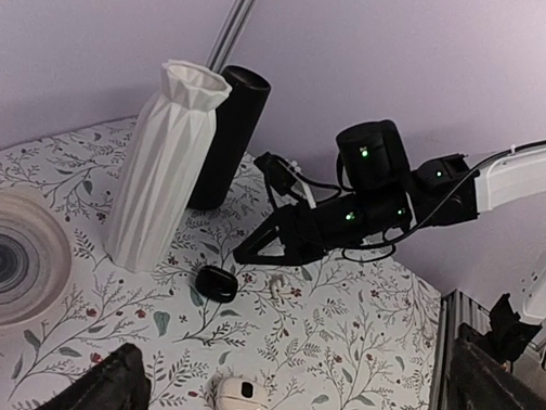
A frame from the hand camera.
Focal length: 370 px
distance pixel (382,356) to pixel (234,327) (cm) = 22.6
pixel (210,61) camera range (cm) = 78.3
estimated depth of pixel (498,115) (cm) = 58.6
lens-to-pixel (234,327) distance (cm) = 42.7
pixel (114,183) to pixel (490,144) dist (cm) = 66.1
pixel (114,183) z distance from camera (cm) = 51.6
